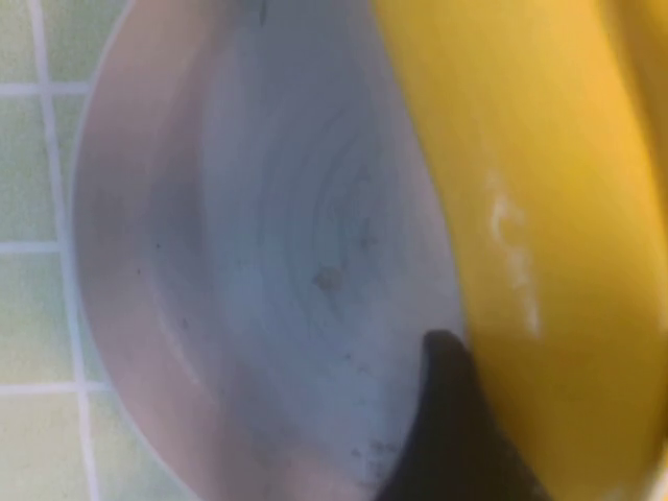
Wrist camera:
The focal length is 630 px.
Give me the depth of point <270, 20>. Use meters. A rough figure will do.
Somewhere near 0.16 m.
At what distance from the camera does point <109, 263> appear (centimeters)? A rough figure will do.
It's 16 cm away.
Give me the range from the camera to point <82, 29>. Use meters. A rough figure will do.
0.16 m.
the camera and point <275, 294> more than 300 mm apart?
No
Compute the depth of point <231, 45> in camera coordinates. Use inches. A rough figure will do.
Somewhere near 6 in.
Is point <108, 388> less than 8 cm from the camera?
No
